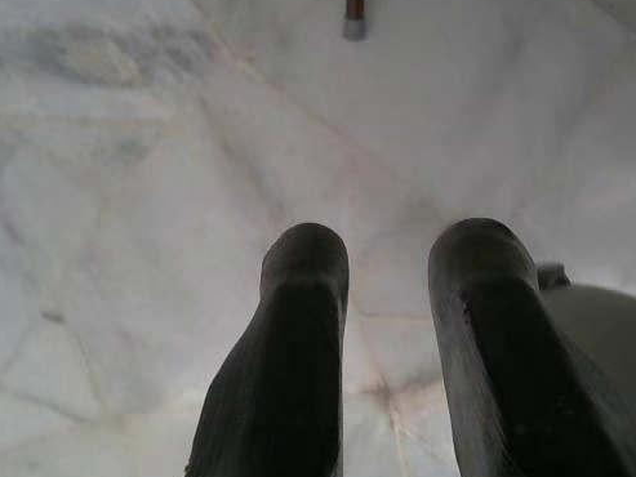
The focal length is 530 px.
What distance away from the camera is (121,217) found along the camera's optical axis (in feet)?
2.178

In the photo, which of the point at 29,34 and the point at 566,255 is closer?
the point at 566,255

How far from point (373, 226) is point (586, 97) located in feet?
0.895

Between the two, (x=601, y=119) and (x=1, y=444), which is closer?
(x=601, y=119)

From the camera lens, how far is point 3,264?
2.333 feet

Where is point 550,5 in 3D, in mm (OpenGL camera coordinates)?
(253, 253, -547)

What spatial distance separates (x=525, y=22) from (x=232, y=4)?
1.104 feet

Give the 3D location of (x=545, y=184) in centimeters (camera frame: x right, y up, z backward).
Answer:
(25.2, 5.9, -56.3)

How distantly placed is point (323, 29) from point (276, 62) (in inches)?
2.60

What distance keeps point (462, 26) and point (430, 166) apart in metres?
0.159

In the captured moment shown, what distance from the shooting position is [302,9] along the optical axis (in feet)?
1.981

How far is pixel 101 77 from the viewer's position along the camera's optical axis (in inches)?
25.85

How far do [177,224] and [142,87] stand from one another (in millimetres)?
172

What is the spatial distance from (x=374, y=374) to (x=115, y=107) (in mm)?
452

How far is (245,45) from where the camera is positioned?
0.619 meters

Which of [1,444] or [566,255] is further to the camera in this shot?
[1,444]

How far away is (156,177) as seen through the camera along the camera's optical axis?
2.129 feet

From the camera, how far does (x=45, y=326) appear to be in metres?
0.705

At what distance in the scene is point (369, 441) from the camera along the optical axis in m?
0.643

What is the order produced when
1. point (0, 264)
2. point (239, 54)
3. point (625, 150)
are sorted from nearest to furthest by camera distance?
point (625, 150) → point (239, 54) → point (0, 264)

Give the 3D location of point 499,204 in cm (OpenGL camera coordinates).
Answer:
(20.5, 3.8, -57.6)

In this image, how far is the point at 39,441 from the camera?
728mm

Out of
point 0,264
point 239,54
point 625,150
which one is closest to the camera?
point 625,150
